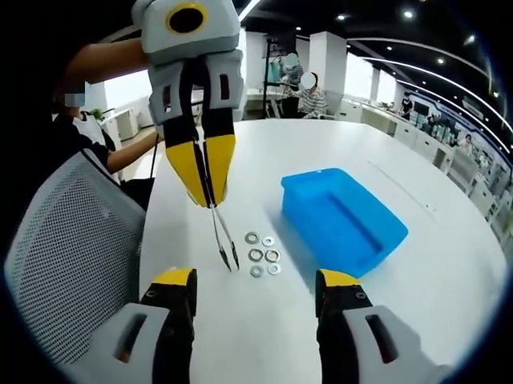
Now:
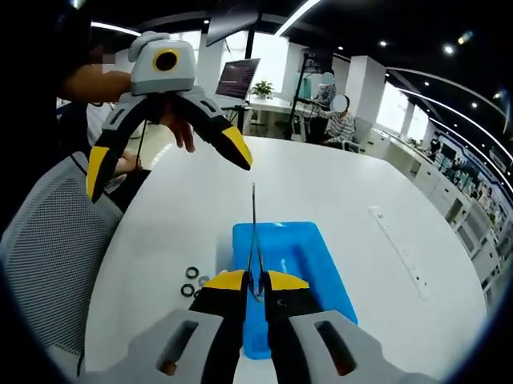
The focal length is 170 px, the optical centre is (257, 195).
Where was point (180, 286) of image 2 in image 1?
[247, 252]
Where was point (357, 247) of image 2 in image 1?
[372, 189]
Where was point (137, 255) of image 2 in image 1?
[183, 242]
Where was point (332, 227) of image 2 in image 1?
hidden
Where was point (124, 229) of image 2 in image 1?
[155, 222]
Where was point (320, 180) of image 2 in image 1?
[319, 145]
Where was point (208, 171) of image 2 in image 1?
hidden
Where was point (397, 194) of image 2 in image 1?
[385, 148]
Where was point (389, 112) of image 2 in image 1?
[356, 81]
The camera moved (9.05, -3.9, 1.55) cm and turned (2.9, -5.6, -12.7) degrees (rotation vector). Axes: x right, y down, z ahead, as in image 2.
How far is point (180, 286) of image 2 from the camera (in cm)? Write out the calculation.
In image 1: (247, 252)
Lens distortion: too large to triangulate
Depth ≈ 18.3 cm
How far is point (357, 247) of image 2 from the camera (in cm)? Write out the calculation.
In image 1: (372, 189)
Lens distortion: too large to triangulate
Depth ≈ 27.7 cm
